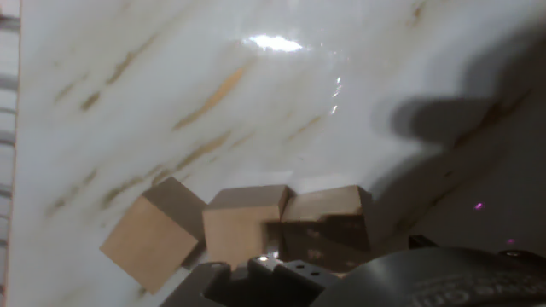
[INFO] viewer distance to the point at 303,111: 26.6 centimetres
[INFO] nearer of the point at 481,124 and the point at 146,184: The point at 481,124
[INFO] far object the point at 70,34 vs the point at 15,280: The point at 15,280
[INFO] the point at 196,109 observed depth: 27.7 centimetres
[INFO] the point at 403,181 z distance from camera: 26.6 centimetres
